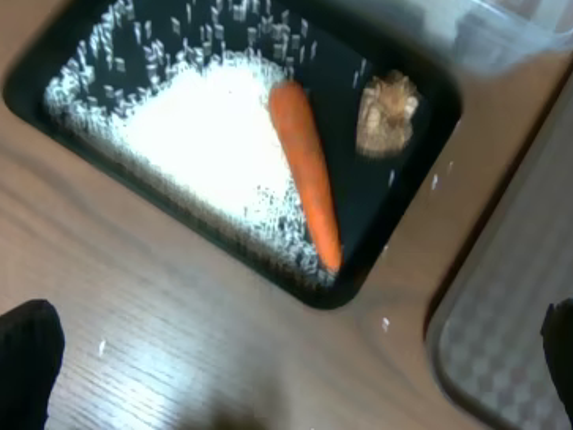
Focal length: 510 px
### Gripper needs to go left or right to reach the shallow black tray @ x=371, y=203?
Right

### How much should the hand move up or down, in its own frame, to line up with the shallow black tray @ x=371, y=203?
Down 131 millimeters

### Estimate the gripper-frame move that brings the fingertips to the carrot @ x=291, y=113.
Left 11 millimeters / down 65 millimeters / forward 263 millimeters

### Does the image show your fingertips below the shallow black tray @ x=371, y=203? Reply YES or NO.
YES

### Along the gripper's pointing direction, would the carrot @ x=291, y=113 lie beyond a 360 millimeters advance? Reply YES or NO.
NO

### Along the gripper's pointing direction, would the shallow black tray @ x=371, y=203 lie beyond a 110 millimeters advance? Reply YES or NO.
YES

